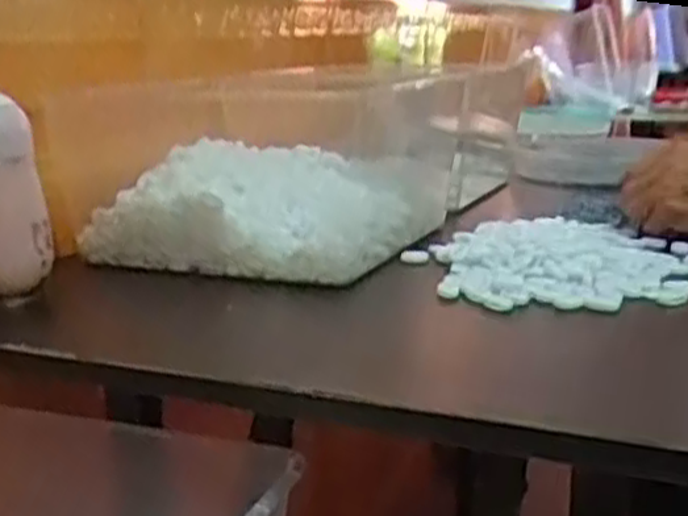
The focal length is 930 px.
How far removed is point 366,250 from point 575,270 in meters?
0.16

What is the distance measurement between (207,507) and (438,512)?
26.30 inches

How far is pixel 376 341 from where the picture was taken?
28.17 inches

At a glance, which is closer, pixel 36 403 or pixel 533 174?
pixel 36 403

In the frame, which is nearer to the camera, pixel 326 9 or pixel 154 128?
pixel 154 128

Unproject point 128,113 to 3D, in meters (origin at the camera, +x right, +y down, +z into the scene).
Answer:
(-0.185, -0.123, 0.787)

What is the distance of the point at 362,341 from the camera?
71.8 cm

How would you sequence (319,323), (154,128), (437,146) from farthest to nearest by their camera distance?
1. (437,146)
2. (154,128)
3. (319,323)

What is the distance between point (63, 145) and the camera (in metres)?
0.84

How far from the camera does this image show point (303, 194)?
0.81m

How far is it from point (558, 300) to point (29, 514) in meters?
0.42

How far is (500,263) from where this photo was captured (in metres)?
0.70

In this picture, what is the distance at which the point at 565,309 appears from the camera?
63.0cm

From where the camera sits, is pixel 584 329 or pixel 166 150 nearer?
pixel 584 329

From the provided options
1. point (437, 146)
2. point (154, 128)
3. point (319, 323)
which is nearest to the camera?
point (319, 323)

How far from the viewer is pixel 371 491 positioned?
1.28 meters

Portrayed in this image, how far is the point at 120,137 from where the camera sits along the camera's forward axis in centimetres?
80.9

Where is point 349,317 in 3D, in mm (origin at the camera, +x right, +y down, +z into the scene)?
(4, 45, 705)

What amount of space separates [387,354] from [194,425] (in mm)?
172

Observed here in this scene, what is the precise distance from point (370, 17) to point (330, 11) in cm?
10.8

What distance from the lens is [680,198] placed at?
81.3 centimetres

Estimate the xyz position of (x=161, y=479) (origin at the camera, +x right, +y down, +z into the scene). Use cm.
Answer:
(-13.1, 15.8, 65.7)

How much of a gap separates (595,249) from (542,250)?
4.6cm
